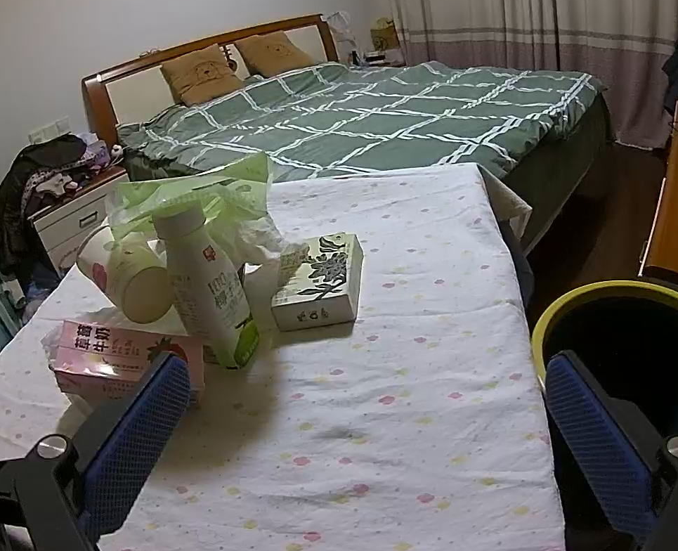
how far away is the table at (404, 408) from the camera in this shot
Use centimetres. Close to 31 cm.
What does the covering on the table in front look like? It is a white cloth dotted with small pink and yellow shapes.
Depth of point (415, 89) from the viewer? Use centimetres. About 199 cm.
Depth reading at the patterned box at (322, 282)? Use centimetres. Roughly 41 cm from the viewpoint.
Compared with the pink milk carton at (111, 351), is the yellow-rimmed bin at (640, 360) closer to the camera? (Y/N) N
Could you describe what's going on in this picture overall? A gripper with two blue-padded fingers reaches toward a cloth-covered table in a bedroom. A bottle, a paper cup, a pink carton, a box with a dark floral design and a green plastic bag are grouped on the left side of the table. Behind them is a large bed, and a bin with a yellow rim stands to the right.
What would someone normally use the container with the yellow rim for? Holding rubbish
